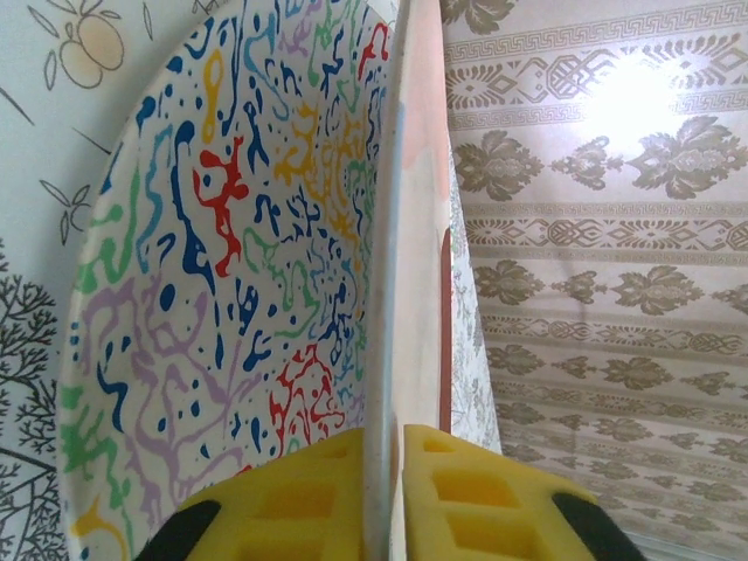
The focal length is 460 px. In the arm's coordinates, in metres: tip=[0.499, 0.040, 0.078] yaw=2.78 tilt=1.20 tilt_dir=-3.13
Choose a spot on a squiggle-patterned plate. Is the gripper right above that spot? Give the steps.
Squiggle-patterned plate: at (212, 257)
Where the gripper would land: (190, 410)
Error right in the picture ≈ 0.009 m
Error up in the picture ≈ 0.039 m
Picture right, in the arm's axes = (cos(yaw), sin(yaw)) = (cos(2.78), sin(2.78)) = (-0.935, 0.354)
Picture up, in the arm's axes = (-sin(yaw), cos(yaw)) = (-0.354, -0.935)
Move = error right × picture right + error up × picture up = 0.009 × (-0.935, 0.354) + 0.039 × (-0.354, -0.935) = (-0.022, -0.033) m
Goal = tip + move = (0.499, 0.040) + (-0.022, -0.033) = (0.477, 0.007) m
Length of the move = √((-0.022)² + (-0.033)²) = 0.040 m
Lined up (within 0.02 m)? 0.040 ≥ 0.02, so no
